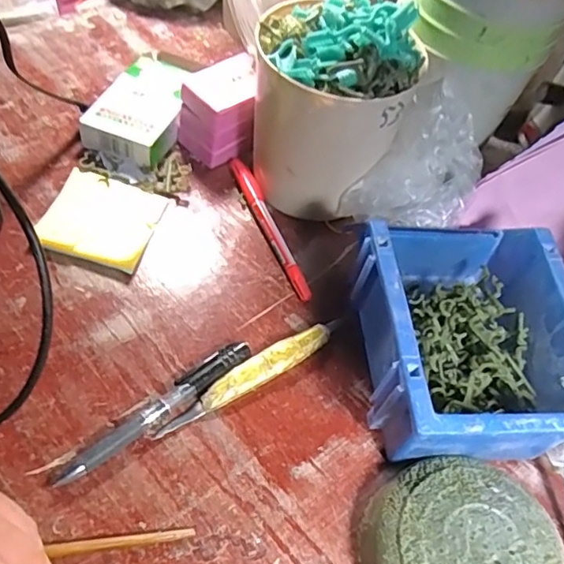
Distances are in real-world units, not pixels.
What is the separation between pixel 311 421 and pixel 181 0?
43.9 centimetres

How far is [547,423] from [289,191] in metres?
0.245

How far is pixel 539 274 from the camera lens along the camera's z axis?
0.369 m

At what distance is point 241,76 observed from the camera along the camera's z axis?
459mm

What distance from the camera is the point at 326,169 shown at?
1.357ft

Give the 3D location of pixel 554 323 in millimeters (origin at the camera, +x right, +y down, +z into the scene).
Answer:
(165, 26, 350)

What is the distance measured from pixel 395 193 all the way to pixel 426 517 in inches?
9.13

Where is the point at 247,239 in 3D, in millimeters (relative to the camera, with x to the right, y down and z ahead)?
(-27, -32, 442)

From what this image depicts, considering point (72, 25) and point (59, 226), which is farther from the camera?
point (72, 25)

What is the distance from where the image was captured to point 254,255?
430mm

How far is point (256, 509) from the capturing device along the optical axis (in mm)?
316

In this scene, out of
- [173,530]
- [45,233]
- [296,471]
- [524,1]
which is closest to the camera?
[173,530]

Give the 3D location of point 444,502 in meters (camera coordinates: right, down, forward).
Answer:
(0.087, 0.119, 0.300)

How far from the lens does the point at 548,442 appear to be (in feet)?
1.097

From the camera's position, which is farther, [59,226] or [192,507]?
[59,226]

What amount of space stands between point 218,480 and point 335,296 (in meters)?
0.160

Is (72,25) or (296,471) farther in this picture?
(72,25)

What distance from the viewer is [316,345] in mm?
378

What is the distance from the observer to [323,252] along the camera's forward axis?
44.6cm

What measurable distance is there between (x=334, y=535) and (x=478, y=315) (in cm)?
16.5

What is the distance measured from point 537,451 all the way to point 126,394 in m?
0.255

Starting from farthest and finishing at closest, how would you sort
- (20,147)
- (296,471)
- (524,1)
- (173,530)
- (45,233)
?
(20,147), (45,233), (524,1), (296,471), (173,530)

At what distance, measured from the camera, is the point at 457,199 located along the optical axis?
0.430m
